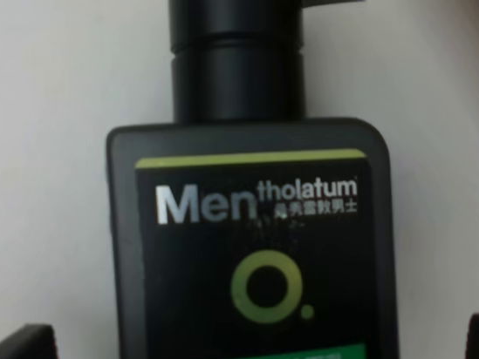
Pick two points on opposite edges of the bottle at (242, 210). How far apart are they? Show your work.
Real size ≈ 6.0 cm
Endpoints: (112, 217), (390, 204)
Size in the image = √((390 − 112)² + (217 − 204)²) = 278 px
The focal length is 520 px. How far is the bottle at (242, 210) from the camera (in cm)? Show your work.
Distance = focal length × real size ÷ size in the image = 520 × 6.0 ÷ 278 = 11.2 cm
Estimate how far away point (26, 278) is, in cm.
14.1
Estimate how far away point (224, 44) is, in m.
0.113
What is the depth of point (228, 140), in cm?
10.9
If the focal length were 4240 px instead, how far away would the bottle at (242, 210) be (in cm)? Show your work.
Distance = focal length × real size ÷ size in the image = 4240 × 6.0 ÷ 278 = 91.5 cm
